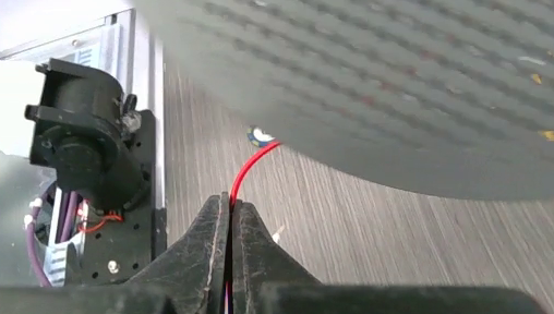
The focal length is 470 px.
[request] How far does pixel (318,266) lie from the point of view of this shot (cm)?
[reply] 38.9 cm
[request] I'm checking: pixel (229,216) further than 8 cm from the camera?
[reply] yes
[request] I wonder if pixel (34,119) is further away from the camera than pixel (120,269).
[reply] no
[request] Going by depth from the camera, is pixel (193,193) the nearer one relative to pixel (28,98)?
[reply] no
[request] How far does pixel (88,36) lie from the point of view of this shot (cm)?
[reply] 64.4 cm
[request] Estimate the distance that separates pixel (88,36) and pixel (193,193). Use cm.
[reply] 33.3 cm
